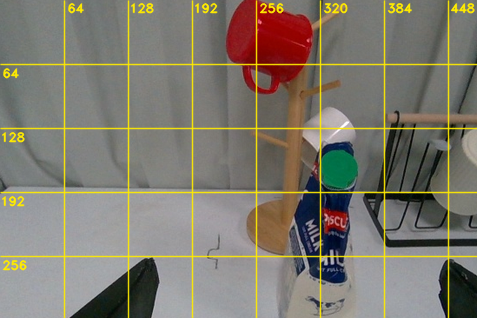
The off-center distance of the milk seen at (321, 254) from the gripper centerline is four centimetres right.
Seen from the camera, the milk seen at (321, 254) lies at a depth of twenty-six centimetres.
